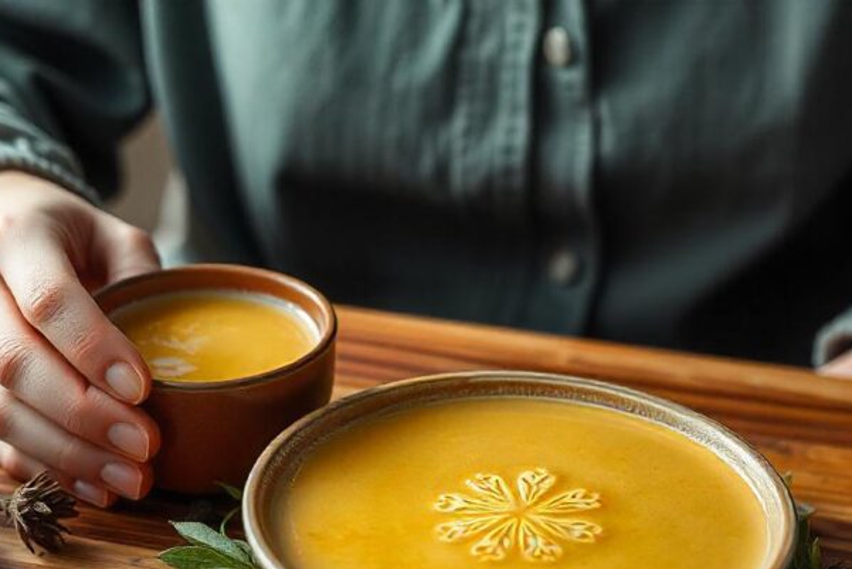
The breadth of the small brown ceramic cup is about 8.4 cm.
